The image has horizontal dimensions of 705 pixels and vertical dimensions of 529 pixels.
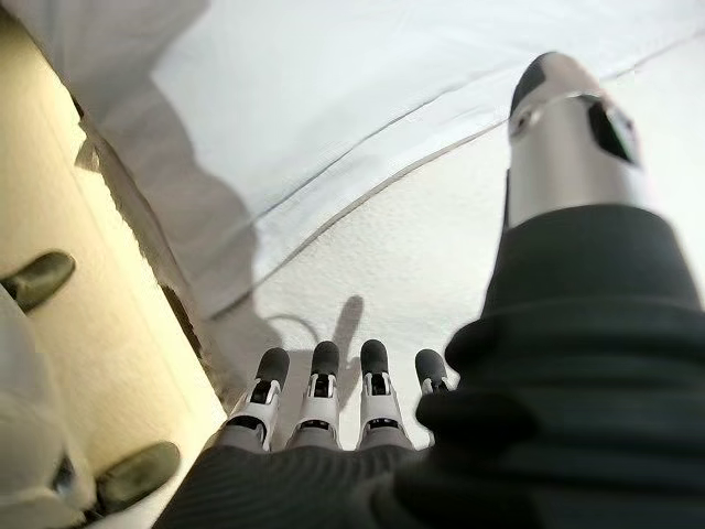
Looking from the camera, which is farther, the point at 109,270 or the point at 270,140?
the point at 109,270

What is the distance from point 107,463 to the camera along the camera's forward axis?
511 millimetres

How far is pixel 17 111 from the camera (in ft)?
2.230

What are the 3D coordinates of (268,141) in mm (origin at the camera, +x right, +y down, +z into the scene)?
(-77, -117, 317)

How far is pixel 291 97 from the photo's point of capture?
12.93 inches

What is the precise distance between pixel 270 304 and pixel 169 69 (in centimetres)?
25.8

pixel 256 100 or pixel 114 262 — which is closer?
pixel 256 100

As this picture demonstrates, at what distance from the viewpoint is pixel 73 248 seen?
2.021 feet

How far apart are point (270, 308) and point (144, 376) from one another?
0.360 meters

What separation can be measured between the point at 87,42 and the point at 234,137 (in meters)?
0.212

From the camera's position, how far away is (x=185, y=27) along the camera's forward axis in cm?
35.1

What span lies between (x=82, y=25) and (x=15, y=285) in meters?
0.447

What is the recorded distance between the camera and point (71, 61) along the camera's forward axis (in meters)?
0.369

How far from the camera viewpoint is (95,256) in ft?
2.033

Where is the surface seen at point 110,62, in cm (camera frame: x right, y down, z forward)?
(-25.3, -21.5, 35.8)

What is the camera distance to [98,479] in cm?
47.9

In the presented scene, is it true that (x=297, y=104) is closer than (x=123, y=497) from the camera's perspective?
Yes

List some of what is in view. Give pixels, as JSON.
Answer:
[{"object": "duvet hem", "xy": [362, 166]}]
